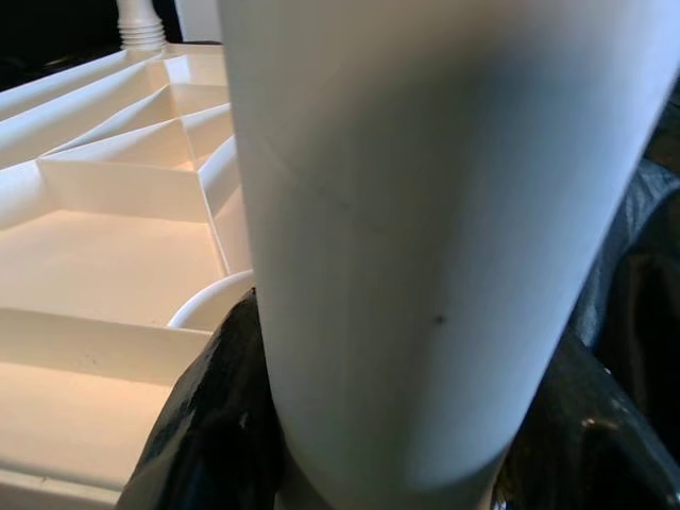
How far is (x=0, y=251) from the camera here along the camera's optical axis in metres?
0.218

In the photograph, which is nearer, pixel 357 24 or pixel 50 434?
pixel 357 24

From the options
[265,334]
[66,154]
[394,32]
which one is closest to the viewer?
[394,32]

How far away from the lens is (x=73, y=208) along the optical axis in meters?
0.248

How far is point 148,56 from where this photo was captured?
0.471 meters

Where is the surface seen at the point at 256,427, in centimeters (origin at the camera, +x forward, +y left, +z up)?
(5.7, 1.1, -2.4)

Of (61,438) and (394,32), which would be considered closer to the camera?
(394,32)

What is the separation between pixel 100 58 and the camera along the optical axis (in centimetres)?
41.5

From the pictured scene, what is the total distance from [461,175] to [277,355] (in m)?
0.033

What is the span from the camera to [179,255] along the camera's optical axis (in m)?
0.213

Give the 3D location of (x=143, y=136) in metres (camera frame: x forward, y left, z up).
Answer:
(0.273, 0.125, 0.072)

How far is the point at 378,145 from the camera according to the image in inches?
1.77

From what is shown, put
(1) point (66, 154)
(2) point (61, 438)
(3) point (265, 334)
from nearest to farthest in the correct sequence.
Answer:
(3) point (265, 334) < (2) point (61, 438) < (1) point (66, 154)

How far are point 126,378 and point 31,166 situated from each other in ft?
0.546

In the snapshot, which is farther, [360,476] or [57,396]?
[57,396]

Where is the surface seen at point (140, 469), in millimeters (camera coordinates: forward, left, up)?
(57, 27, -29)

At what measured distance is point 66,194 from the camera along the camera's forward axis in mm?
247

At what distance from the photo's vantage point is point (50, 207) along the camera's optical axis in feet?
0.809

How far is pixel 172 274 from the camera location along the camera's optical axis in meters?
0.200

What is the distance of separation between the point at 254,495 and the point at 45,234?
9.05 inches

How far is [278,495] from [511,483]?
1.41 inches

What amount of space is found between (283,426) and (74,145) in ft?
0.867
